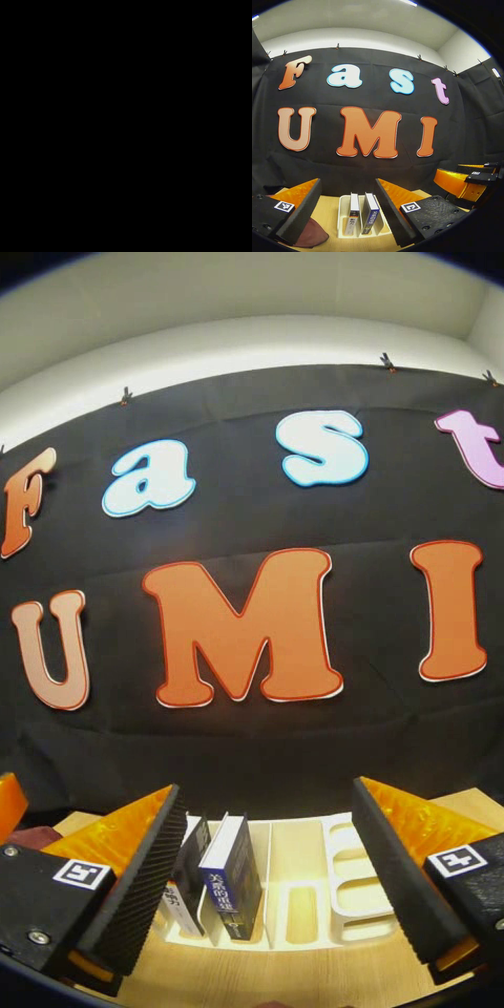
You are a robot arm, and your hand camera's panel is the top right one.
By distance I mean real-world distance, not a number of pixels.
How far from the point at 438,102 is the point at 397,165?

68.2 cm.

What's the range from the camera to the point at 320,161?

59.3 cm.

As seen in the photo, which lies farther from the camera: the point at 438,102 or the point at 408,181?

The point at 438,102.

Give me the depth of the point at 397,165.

72.1 cm.

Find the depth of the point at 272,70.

52.7 cm.

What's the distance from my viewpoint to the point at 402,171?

72.9 cm.

